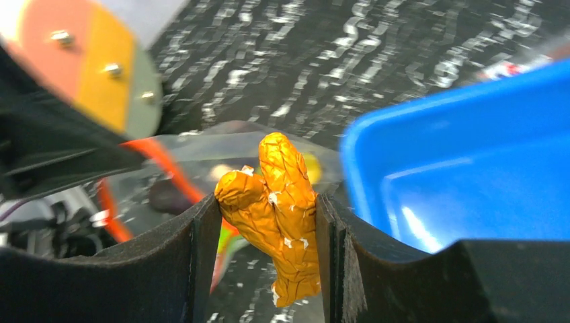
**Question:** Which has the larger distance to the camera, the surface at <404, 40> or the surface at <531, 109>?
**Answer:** The surface at <404, 40>

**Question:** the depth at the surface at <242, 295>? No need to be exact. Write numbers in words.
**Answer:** Forty-one centimetres

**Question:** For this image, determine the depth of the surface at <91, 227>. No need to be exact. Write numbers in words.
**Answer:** Fifty-three centimetres

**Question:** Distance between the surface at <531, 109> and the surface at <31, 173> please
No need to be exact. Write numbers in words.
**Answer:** Forty-four centimetres

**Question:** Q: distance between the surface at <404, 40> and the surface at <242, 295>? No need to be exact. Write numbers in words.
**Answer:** Forty-five centimetres

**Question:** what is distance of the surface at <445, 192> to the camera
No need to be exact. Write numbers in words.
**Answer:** Thirty-seven centimetres

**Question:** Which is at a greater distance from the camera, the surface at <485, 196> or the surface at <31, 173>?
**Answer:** The surface at <485, 196>

